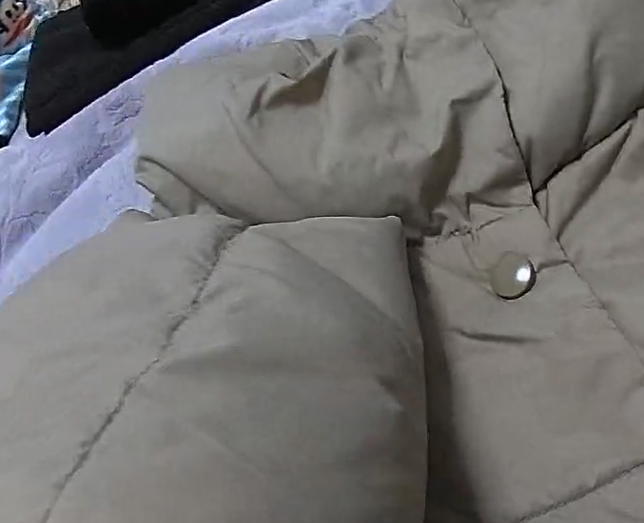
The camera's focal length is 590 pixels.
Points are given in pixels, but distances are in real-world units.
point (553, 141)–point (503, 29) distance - 4.8 cm.
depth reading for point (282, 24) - 36.1 cm.
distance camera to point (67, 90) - 41.7 cm.
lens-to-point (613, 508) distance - 11.5 cm.
